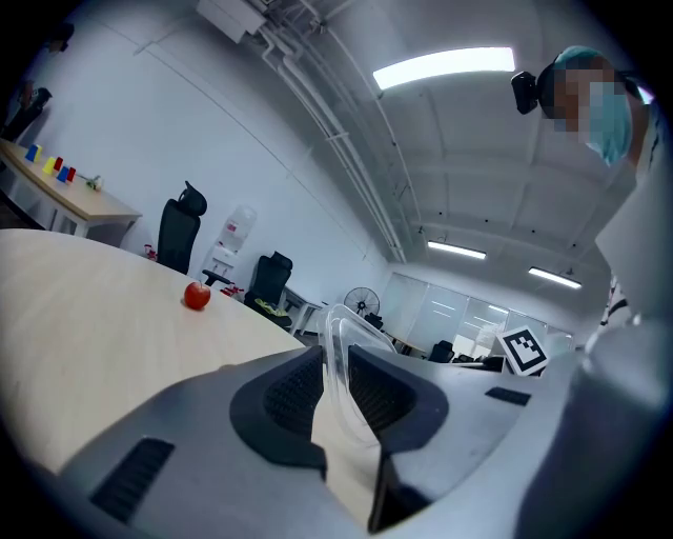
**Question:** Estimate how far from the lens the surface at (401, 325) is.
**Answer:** 4.04 meters.

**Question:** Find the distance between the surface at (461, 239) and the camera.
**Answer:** 3.76 meters.

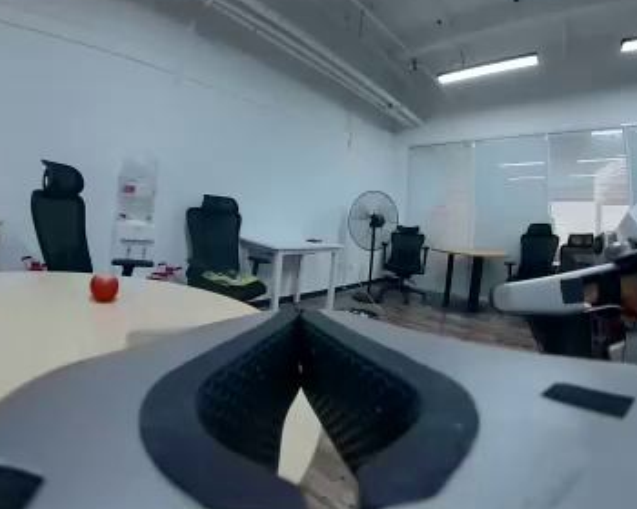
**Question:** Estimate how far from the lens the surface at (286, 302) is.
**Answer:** 3.30 meters.

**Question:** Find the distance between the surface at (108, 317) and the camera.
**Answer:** 0.60 meters.

